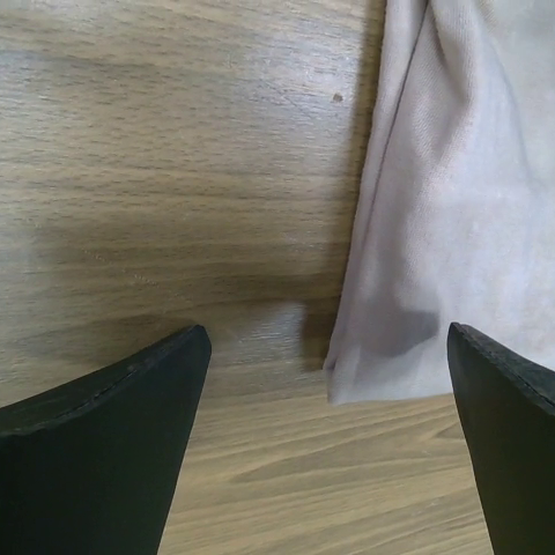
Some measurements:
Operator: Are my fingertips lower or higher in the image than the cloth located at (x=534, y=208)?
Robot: Lower.
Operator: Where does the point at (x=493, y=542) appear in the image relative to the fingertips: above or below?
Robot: Below.
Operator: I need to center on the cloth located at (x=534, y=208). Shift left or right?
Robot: Right.
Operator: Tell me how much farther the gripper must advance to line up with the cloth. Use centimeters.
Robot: Approx. 5.3cm.
